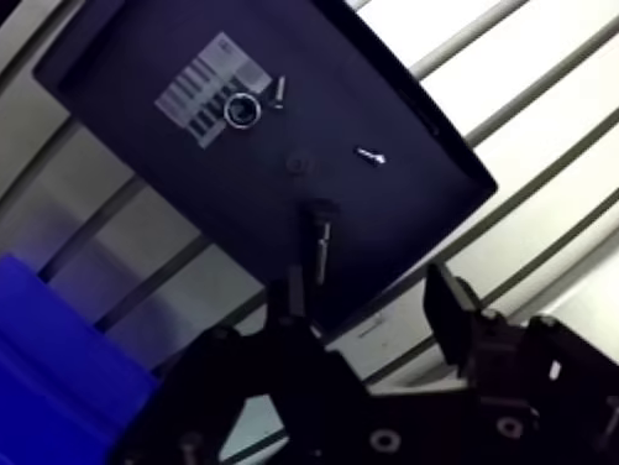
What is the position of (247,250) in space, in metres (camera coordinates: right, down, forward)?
(-0.034, 0.010, 0.261)

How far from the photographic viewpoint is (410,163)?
0.250 m

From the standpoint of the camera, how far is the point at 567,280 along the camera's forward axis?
0.965 feet

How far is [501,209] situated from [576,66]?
0.103 m

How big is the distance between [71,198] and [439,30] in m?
0.225

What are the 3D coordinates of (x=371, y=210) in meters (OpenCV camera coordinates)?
(0.034, -0.012, 0.259)

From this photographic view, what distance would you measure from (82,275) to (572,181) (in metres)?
0.314

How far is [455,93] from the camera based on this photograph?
0.796 feet

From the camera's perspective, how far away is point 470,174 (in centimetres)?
24.9

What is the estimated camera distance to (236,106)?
8.99 inches

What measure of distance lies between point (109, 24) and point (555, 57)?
241mm

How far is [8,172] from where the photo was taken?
0.777ft

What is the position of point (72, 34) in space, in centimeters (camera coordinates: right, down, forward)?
(-10.8, -9.2, 18.5)

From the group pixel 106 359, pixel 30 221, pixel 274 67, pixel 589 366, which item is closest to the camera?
pixel 589 366

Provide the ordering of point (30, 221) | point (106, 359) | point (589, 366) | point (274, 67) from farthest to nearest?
point (106, 359)
point (30, 221)
point (274, 67)
point (589, 366)

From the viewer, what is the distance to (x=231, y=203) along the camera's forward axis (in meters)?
0.250

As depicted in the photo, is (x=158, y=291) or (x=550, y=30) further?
(x=158, y=291)

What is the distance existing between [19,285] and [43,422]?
12.1 cm

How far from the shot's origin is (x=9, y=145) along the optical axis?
9.08 inches

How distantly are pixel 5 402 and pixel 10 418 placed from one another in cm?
1.3

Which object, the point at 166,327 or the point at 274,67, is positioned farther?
the point at 166,327

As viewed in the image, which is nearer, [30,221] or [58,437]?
[30,221]

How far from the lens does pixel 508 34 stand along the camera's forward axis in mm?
231
